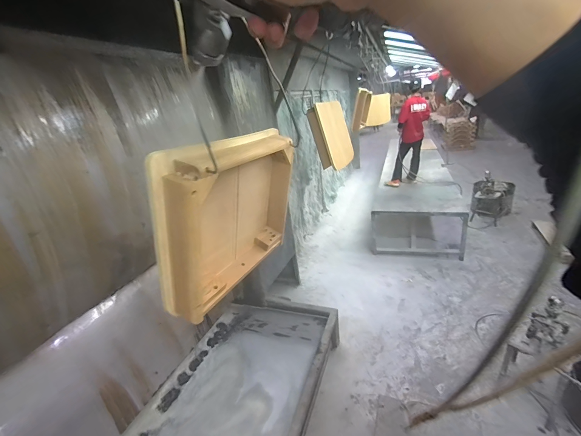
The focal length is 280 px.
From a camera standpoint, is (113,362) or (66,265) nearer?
(66,265)

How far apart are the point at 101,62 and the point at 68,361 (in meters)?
1.487

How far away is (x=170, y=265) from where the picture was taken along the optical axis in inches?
21.43

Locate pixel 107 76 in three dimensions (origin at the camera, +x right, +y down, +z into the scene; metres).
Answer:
(-0.858, -0.662, 1.305)

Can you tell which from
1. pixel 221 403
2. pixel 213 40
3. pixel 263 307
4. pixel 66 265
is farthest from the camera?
pixel 263 307

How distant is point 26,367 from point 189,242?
1415 millimetres

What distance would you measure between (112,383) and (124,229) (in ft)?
3.010

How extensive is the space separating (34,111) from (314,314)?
2.223m

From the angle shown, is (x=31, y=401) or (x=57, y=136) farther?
(x=31, y=401)

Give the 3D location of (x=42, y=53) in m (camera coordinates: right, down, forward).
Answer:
(-0.961, -0.637, 1.080)

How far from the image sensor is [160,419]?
5.804ft

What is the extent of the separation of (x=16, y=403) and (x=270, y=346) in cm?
144.7

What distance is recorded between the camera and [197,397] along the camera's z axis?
186.9 cm

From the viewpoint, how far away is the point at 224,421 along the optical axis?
1736 millimetres

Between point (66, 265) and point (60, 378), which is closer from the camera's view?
point (66, 265)

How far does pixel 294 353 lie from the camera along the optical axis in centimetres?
210.9

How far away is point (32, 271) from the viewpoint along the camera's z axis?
1.050 meters

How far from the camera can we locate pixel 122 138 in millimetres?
1353

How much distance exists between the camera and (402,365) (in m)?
2.271

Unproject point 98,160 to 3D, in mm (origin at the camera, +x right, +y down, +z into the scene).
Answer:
(-863, -260, 1247)

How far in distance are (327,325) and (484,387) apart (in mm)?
1223

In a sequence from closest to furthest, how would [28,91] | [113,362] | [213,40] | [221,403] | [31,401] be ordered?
[213,40], [28,91], [31,401], [113,362], [221,403]

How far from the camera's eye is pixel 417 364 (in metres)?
2.270
